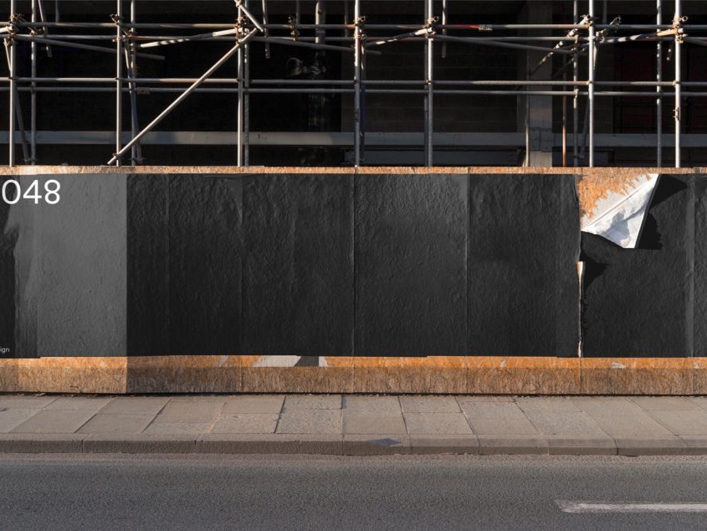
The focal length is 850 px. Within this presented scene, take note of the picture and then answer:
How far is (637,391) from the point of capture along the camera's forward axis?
999 centimetres

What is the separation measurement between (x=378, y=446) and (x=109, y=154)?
8393mm

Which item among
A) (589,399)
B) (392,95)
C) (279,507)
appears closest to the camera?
(279,507)

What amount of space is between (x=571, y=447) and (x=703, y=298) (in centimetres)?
322

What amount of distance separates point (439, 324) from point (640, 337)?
236 cm

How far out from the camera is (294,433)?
324 inches

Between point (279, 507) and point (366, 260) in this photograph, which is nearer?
point (279, 507)

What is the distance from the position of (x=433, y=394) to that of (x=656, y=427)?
2.59 meters

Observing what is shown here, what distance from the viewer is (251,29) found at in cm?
1059

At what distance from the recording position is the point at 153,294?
33.1 feet

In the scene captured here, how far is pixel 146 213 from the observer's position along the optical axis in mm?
10071

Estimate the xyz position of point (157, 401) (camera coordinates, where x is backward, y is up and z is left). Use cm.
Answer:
(-972, -155, 223)

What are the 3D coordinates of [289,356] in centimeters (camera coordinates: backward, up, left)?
(-1008, -107, 76)

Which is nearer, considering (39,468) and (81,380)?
(39,468)

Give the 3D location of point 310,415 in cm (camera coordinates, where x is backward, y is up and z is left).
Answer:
(-902, -158, 45)

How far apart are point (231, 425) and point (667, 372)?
5114 mm

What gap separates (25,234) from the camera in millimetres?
10182

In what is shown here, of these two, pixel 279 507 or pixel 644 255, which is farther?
pixel 644 255

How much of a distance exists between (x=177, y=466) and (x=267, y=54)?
6.17 meters

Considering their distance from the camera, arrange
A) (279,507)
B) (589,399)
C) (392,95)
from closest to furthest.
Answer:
1. (279,507)
2. (589,399)
3. (392,95)

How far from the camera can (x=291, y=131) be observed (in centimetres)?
1405

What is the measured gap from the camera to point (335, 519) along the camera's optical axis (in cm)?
607

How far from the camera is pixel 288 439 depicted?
8.02 m
